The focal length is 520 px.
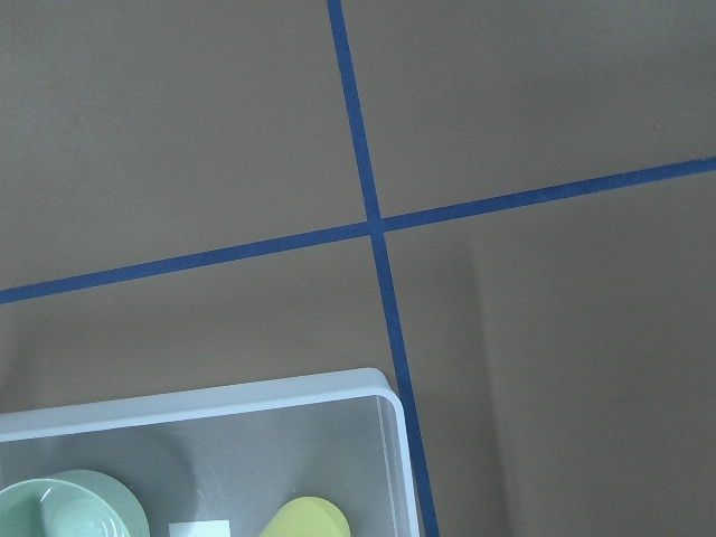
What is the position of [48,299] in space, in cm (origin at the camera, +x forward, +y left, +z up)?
(38.5, 22.9, -2.1)

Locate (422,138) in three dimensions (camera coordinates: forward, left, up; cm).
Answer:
(37.1, -4.5, 9.5)

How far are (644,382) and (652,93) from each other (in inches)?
7.94

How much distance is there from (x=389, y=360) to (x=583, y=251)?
15.6 cm

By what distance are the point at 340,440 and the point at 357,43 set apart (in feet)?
0.934

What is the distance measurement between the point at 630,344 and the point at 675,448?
7.9cm

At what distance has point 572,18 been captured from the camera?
364 millimetres

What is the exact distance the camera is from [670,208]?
362mm

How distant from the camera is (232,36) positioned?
377mm

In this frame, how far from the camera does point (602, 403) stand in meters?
0.365

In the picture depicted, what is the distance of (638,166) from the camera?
1.190 ft

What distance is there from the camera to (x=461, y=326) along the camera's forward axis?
370 mm

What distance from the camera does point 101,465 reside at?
38.3cm

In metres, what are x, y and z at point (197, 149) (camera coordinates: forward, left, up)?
(0.379, 0.117, 0.089)

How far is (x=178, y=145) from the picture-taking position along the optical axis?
0.379 meters

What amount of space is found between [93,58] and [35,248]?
0.482ft

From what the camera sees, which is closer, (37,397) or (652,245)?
(652,245)

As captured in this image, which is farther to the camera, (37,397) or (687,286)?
(37,397)

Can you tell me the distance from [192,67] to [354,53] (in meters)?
0.118

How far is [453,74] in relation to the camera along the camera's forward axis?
14.53 inches
